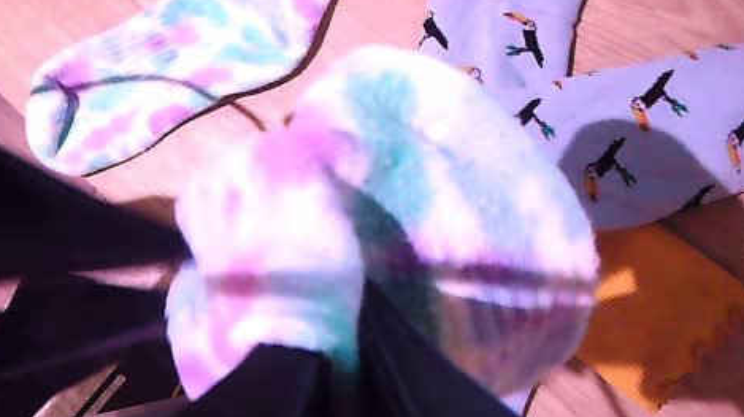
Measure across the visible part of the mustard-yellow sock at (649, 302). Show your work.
Physical span ≈ 7.3 cm
Edge pixels: (599, 373), (691, 246)
Span in pixels = √((691 − 599)² + (373 − 246)²) = 157 px
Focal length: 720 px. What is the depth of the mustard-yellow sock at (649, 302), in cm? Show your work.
Distance = focal length × physical span / span in pixels = 720 × 7.3 / 157 = 33.5 cm
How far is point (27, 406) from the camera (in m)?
0.230
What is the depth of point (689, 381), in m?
0.336
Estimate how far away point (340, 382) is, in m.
0.102
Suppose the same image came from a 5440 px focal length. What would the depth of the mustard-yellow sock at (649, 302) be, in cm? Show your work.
Distance = focal length × physical span / span in pixels = 5440 × 7.3 / 157 = 252.9 cm
